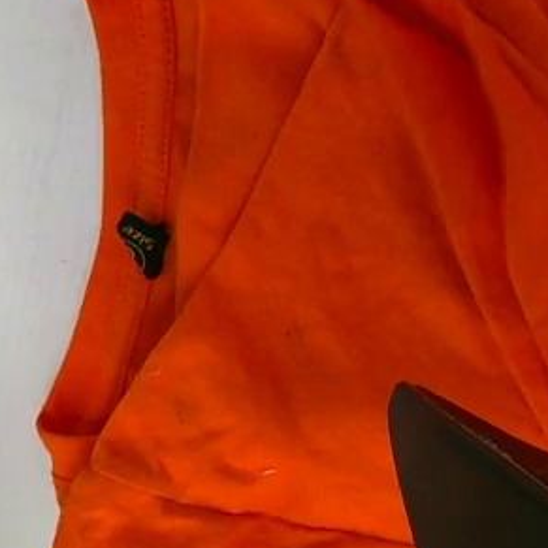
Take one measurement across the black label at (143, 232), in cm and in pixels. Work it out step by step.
Physical size ≈ 1.8 cm
Edge pixels: (132, 213), (163, 265)
Size in the image = √((163 − 132)² + (265 − 213)²) = 61 px
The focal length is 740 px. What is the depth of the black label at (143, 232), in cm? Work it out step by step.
Depth = focal length × physical size / size in the image = 740 × 1.8 / 61 = 21.8 cm
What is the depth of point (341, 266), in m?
0.196
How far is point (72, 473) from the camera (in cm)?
25.2
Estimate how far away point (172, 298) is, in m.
0.226
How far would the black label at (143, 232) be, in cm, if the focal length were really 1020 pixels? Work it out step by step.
Depth = focal length × physical size / size in the image = 1020 × 1.8 / 61 = 30.1 cm
